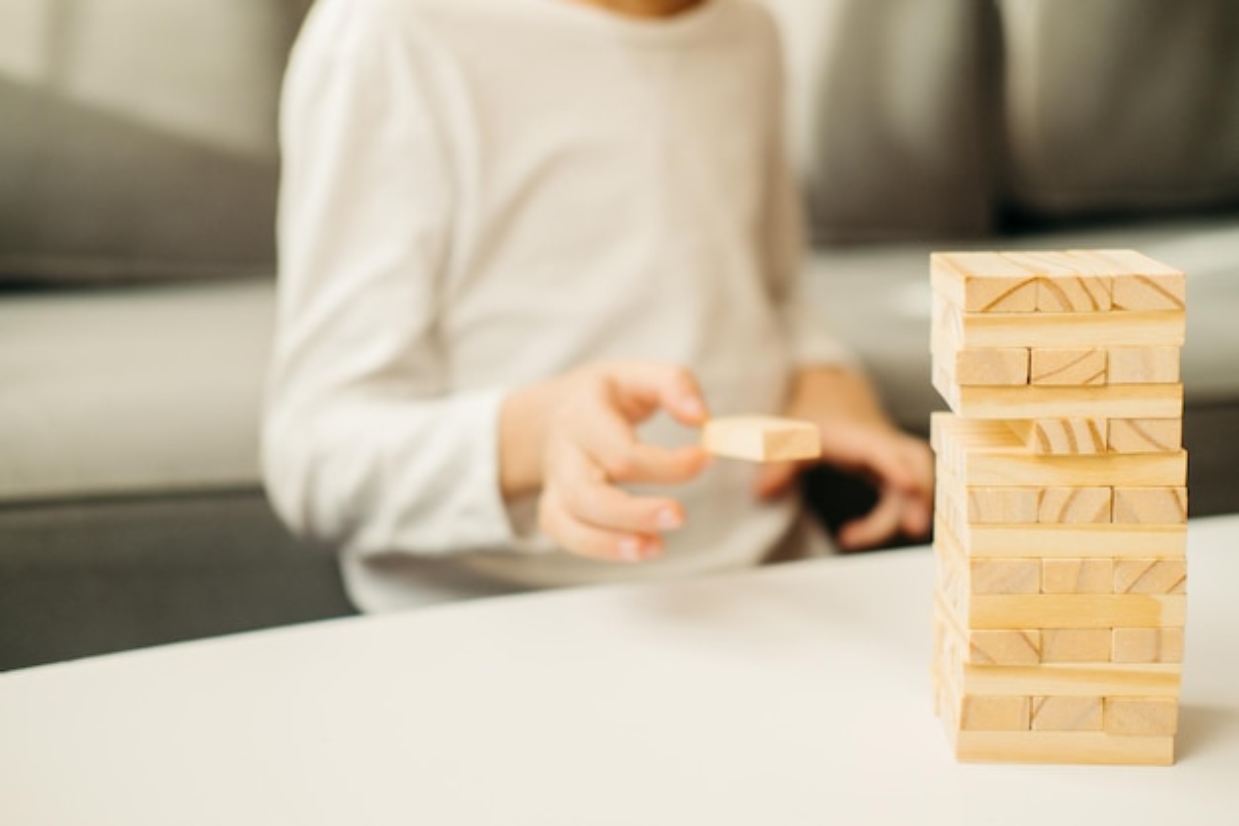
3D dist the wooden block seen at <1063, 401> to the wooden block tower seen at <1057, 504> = 3.5 centimeters
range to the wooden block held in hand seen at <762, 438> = 81.7 centimeters
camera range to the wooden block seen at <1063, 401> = 72.5 centimeters
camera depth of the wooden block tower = 73.3 centimeters
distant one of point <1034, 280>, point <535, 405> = point <535, 405>
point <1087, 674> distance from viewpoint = 74.5 centimeters
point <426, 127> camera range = 121.5 centimeters
